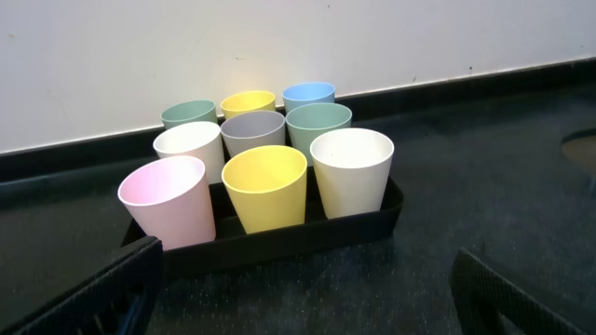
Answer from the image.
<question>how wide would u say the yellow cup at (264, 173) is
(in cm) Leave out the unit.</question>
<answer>6.9</answer>
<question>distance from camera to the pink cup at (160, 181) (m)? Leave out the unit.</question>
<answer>0.314</answer>
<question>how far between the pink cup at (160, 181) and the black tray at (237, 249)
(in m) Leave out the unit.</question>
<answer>0.112</answer>
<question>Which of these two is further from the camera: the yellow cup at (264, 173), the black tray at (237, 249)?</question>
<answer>yellow cup</answer>
